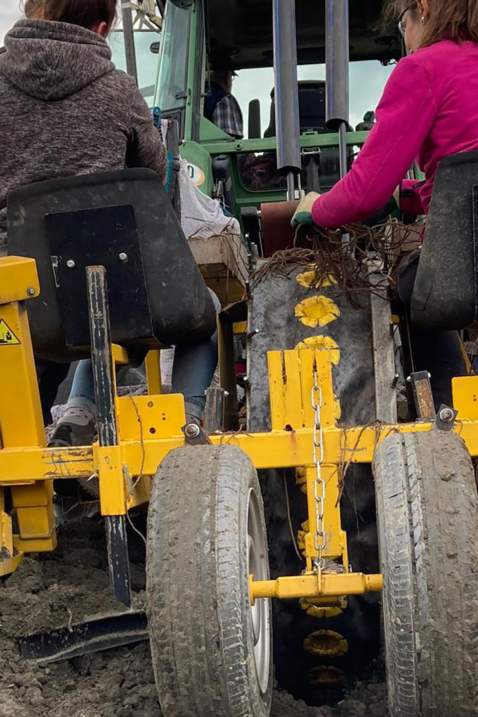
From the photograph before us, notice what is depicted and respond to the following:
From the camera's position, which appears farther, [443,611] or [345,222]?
[345,222]

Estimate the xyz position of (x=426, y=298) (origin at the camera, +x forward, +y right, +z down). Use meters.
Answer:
(3.44, 0.62, -0.20)

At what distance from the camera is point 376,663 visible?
11.7 ft

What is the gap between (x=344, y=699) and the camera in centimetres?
345

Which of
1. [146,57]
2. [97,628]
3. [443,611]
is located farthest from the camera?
[146,57]

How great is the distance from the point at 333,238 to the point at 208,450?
1291 millimetres

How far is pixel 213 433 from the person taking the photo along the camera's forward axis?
131 inches

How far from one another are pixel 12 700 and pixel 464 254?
1.99 meters

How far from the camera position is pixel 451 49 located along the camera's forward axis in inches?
139

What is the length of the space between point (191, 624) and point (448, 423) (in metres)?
0.96

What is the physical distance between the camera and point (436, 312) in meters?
3.45

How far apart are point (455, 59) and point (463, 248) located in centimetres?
65

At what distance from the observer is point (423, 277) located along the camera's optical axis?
341 centimetres

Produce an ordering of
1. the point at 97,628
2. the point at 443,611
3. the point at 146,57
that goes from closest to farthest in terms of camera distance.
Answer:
the point at 443,611, the point at 97,628, the point at 146,57

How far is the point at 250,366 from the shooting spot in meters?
3.90

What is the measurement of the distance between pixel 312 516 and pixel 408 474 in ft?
1.25

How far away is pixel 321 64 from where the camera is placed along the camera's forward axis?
22.4ft

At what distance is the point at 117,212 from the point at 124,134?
581 mm

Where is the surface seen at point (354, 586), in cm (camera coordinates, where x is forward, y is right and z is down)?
(274, 31, 61)

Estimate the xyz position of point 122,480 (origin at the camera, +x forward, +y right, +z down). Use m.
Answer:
(3.29, -0.37, 0.39)

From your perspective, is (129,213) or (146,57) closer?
(129,213)

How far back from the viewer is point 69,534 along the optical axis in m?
4.84

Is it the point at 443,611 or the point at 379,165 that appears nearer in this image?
the point at 443,611
